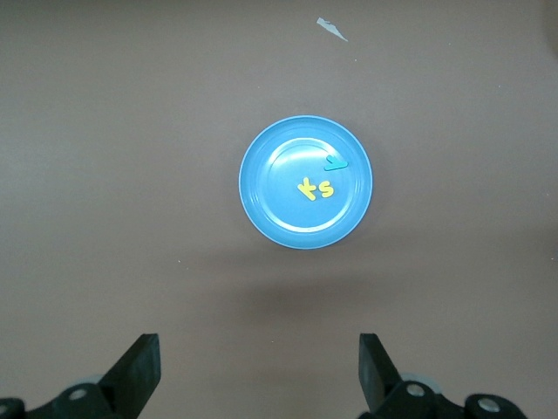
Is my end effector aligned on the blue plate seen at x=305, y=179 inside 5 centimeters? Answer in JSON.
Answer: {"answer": false}
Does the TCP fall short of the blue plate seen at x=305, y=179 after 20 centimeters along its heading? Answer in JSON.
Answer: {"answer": true}
